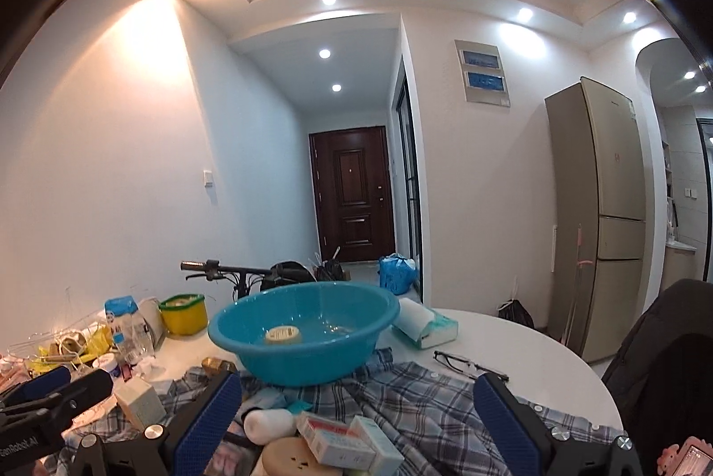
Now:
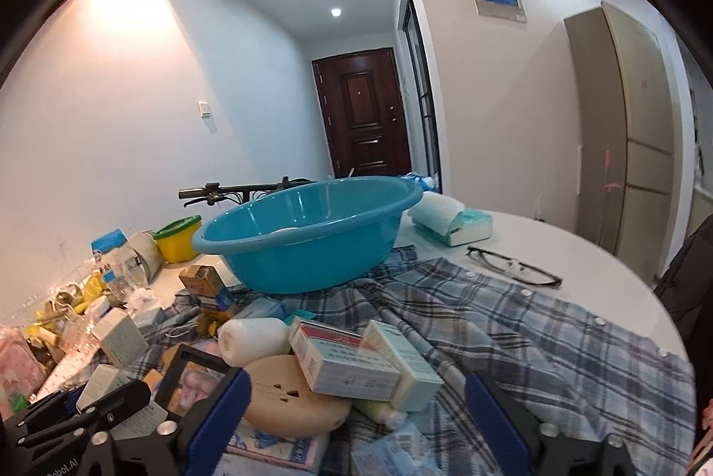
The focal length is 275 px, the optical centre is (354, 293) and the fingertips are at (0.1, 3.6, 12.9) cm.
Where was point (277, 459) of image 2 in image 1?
out of view
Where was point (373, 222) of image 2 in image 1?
[361, 340]
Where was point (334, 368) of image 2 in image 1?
[334, 450]
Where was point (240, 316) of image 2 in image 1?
[252, 401]
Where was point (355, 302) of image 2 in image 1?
[343, 398]
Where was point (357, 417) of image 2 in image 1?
out of view
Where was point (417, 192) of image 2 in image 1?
[395, 308]
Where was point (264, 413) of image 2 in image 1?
[281, 473]
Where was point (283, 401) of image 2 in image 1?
[298, 468]
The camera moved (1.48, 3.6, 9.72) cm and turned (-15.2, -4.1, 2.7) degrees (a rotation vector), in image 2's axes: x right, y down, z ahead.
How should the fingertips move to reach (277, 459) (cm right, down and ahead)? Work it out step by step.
Same point in image 1: out of view, so can't triangulate
Estimated depth ≈ 15.0 cm
Right of the camera ≈ -5.0 cm
Down from the camera ≈ 10.7 cm
Offset = (right, down, depth) − fingertips = (-5.0, 10.7, 15.0) − (0.1, 3.6, 12.9) = (-5.1, 7.1, 2.1) cm
Is that point where the fingertips would close? no
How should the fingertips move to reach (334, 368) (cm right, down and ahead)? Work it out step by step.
Same point in image 1: (334, 450)
Lens distortion: too large to triangulate
Estimated depth ≈ 15.4 cm
Right of the camera = (x − centre x) × depth / focal length = (334 − 354) × 15.4 / 275 = -1.1 cm
Down from the camera = (y − centre y) × depth / focal length = (368 − 293) × 15.4 / 275 = 4.2 cm
Offset = (right, down, depth) − fingertips = (-1.1, 4.2, 15.4) − (0.1, 3.6, 12.9) = (-1.2, 0.6, 2.5) cm
Is that point where the fingertips would close? no
